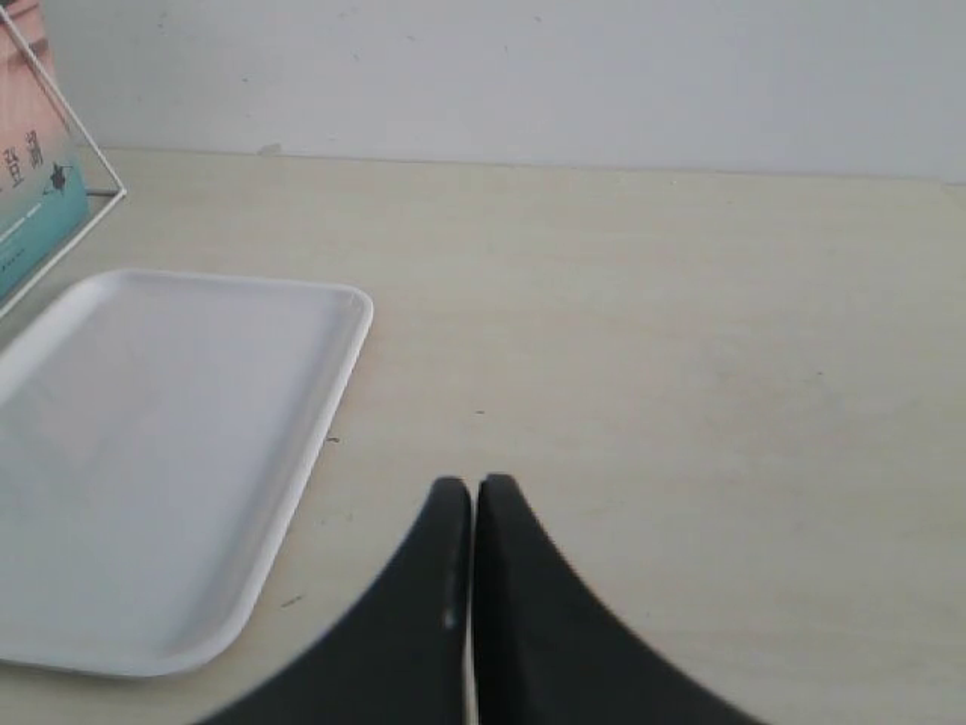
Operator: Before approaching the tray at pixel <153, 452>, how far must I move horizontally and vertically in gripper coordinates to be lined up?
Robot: In the end effector's frame, pointing the fingers straight at the tray at pixel <153, 452> calls for a shift of 159 millimeters left and 114 millimeters down.
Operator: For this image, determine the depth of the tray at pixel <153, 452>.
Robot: From where the picture was taken, the tray at pixel <153, 452> is about 371 millimeters away.
